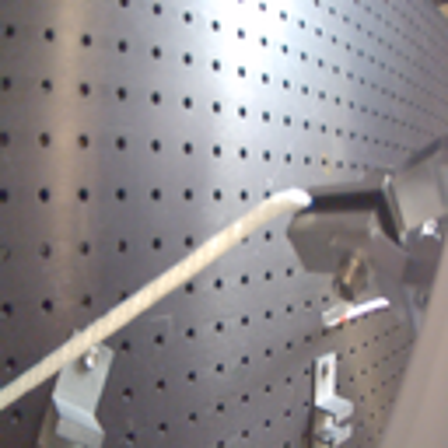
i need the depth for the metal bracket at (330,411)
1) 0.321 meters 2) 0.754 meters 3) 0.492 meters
1
